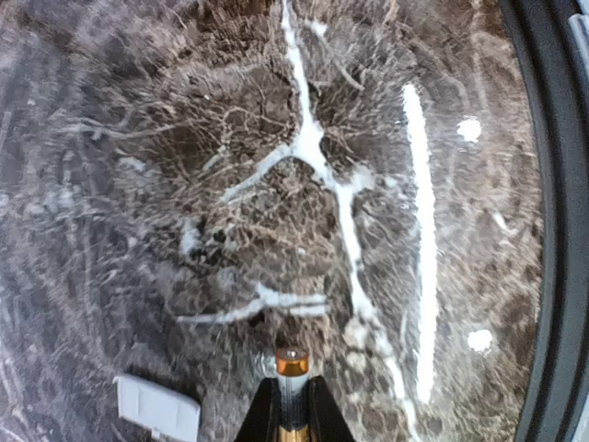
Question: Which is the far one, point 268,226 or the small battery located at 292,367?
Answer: point 268,226

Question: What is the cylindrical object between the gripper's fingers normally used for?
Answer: It appears to be a battery, which is normally used to supply electrical power to small devices.

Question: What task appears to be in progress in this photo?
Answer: The gripper appears to be picking up or moving a small battery over a marbled surface.

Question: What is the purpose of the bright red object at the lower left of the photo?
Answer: The object at the lower left is white rather than bright red, and its purpose is not clear from the photo.

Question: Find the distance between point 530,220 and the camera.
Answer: about 0.119 m

